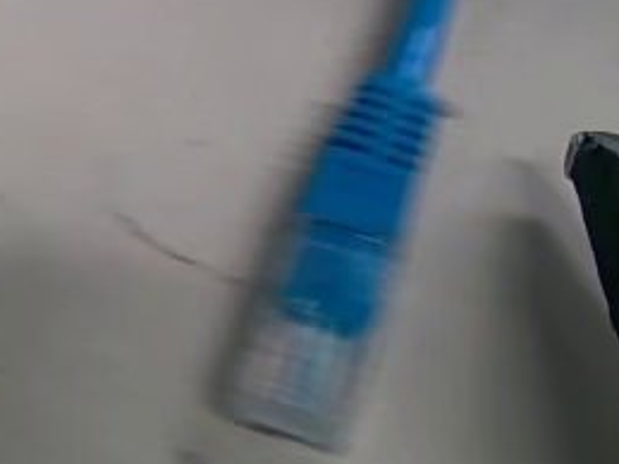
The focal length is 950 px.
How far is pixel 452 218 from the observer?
0.110m

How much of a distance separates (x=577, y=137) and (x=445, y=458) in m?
0.035

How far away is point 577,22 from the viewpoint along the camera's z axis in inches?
4.91

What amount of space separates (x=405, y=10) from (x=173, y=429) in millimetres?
61

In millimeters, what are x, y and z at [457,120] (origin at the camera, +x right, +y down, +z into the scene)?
(17, -13, 116)

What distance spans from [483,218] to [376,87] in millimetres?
19

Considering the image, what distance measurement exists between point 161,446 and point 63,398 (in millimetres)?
11

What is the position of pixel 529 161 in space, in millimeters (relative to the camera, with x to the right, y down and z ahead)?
(25, -8, 115)

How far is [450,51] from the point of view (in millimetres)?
120

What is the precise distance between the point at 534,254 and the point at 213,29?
47mm

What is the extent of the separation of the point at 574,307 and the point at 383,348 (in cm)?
2.2

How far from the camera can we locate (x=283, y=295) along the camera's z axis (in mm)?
98

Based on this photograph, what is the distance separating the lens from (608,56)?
123 mm

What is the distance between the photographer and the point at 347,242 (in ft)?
0.328

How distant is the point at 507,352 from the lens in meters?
0.104

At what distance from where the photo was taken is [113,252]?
4.07 inches

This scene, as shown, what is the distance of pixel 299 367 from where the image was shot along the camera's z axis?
0.314ft

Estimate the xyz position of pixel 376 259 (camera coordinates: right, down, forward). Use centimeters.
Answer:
(0.7, 0.3, 10.0)
